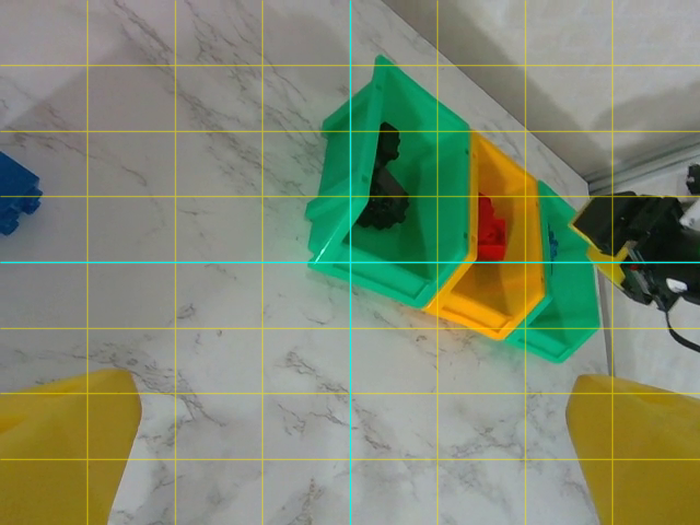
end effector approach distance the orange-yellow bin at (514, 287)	0.310 m
